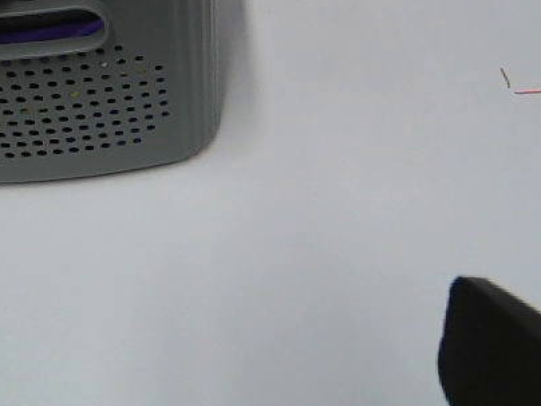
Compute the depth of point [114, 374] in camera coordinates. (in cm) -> Approximately 36.4 cm.
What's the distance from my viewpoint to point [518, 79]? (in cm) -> I'd estimate 49.4 cm.
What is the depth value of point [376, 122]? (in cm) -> 46.8 cm or so.
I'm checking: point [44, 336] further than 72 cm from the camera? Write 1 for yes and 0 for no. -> 0
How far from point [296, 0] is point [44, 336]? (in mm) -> Approximately 334 mm.
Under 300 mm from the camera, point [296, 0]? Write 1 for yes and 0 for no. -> 0
